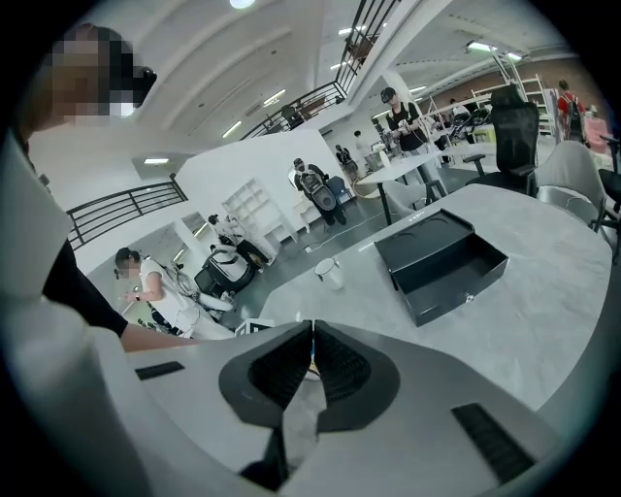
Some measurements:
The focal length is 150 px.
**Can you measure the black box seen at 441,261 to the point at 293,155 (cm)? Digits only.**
384.5

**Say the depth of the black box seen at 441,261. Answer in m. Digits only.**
0.300

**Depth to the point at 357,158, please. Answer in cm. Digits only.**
491.0

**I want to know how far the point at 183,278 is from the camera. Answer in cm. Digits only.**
112.2

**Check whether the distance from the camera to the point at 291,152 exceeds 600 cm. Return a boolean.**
False

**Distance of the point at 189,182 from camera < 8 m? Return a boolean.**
True

